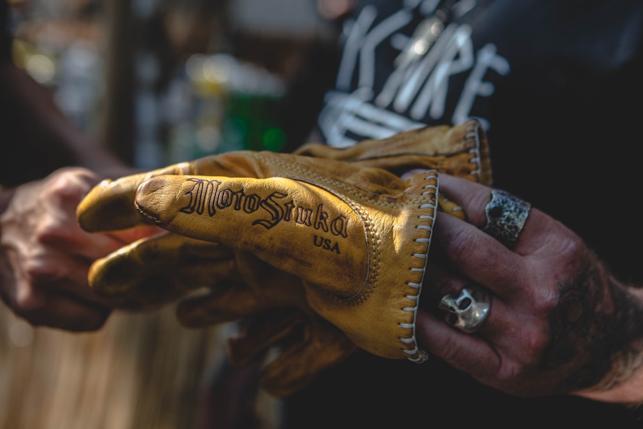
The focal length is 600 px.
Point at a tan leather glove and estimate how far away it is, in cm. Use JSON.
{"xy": [220, 267], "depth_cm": 32.1}
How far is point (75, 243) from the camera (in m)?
0.351
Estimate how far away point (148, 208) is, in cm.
26.5
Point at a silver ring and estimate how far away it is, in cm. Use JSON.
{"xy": [505, 217], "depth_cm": 29.4}
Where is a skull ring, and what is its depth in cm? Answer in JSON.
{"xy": [466, 309], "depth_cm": 28.8}
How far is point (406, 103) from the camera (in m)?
0.386
